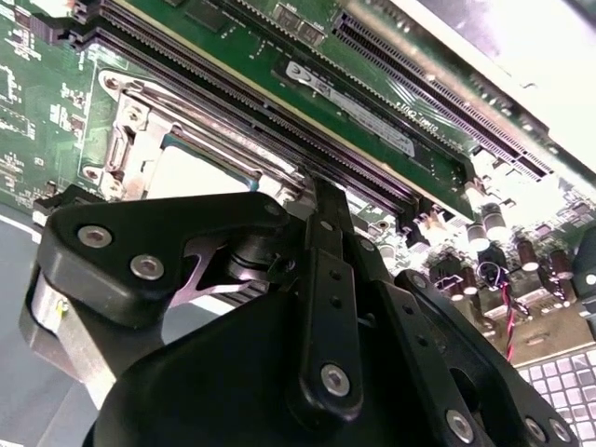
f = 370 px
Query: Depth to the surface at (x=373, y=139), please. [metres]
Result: Around 0.111 m.
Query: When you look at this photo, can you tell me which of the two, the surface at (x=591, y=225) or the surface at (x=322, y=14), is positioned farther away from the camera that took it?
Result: The surface at (x=591, y=225).
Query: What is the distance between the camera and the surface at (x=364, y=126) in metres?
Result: Around 0.111 m.
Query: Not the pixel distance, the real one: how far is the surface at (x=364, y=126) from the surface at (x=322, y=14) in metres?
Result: Around 0.036 m.
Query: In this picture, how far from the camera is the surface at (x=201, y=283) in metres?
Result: Around 0.104 m.
